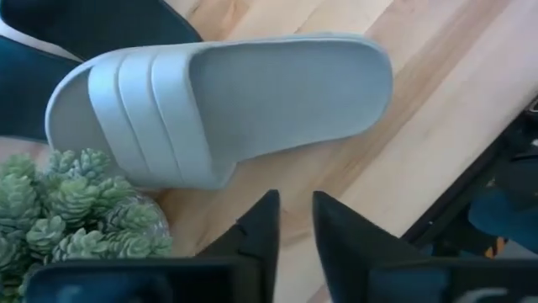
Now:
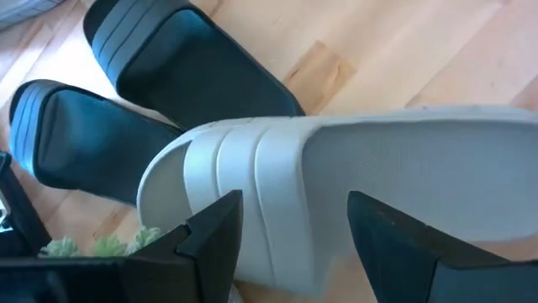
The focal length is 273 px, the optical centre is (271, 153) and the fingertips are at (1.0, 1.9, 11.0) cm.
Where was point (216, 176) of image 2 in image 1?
[120, 92]
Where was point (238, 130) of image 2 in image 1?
[135, 52]
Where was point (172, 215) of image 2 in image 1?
[84, 138]
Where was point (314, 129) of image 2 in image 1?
[202, 47]
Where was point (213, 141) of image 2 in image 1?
[114, 64]
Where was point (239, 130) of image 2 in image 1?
[136, 52]
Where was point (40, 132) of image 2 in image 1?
out of view
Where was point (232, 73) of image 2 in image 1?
[132, 6]
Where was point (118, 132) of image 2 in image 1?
[12, 67]
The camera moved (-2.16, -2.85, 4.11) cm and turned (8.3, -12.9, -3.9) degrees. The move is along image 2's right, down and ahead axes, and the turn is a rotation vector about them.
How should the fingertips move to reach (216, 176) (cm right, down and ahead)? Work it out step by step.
Same point in image 1: (120, 92)
Lens distortion: small
Corrected for the turn = (120, 92) rotated by (-8.3, 12.9, 3.9) degrees = (197, 129)
Shift in y = 129 - 176 = -47 px
Pixels from centre = 129 - 153 = -24 px
Depth = (focal length × move down - pixels from centre × move ahead) / shift = (273 × (-2.85) - (-24) × 4.11) / (-47) = (-778.05 - (-98.64)) / (-47) = -679.41 / (-47) = 14.5 cm
Right of the camera = (x - centre x) × depth / focal length = (216 - 271) × 14.5 / 273 = -2.9 cm
Down from the camera = (y - centre y) × depth / focal length = (176 - 153) × 14.5 / 273 = 1.2 cm
Offset = (right, down, depth) - fingertips = (-2.9, 1.2, 14.5) - (1.0, 1.9, 11.0) = (-3.9, -0.7, 3.5) cm
Is that point where the fingertips would close? no
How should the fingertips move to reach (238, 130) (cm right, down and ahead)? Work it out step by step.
Same point in image 1: (135, 52)
Lens distortion: small
Corrected for the turn = (135, 52) rotated by (-8.3, 12.9, 3.9) degrees = (214, 95)
Shift in y = 95 - 130 = -35 px
Pixels from centre = 95 - 153 = -58 px
Depth = (focal length × move down - pixels from centre × move ahead) / shift = (273 × (-2.85) - (-58) × 4.11) / (-35) = (-778.05 - (-238.38)) / (-35) = -539.67 / (-35) = 15.4 cm
Right of the camera = (x - centre x) × depth / focal length = (238 - 271) × 15.4 / 273 = -1.9 cm
Down from the camera = (y - centre y) × depth / focal length = (130 - 153) × 15.4 / 273 = -1.3 cm
Offset = (right, down, depth) - fingertips = (-1.9, -1.3, 15.4) - (1.0, 1.9, 11.0) = (-2.9, -3.2, 4.4) cm
Is that point where the fingertips would close? no
